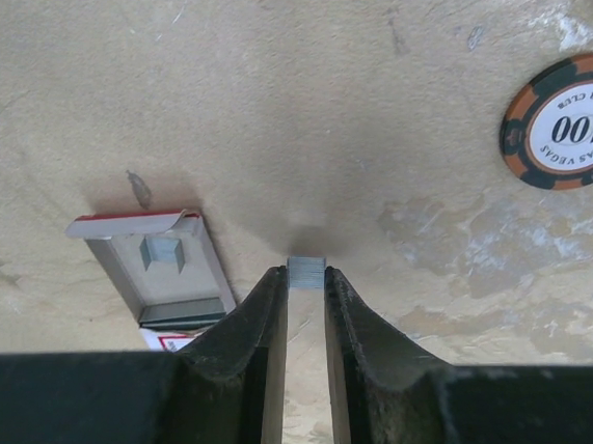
Input: Which of the spot at [26, 203] and the spot at [496, 340] is at the greater distance from the camera?
Output: I think the spot at [496, 340].
Input: Compare the depth of the spot at [561, 317] and the spot at [364, 177]. Which is farther?
Output: That's the spot at [561, 317].
Input: Camera distance of the spot at [21, 56]?
Output: Its depth is about 4.8 in.
Input: From the camera, how far is the spot at [360, 198]?
Output: Estimated at 5.6 in.
Input: Quick one: depth of the spot at [381, 270]?
Output: 6.3 in.
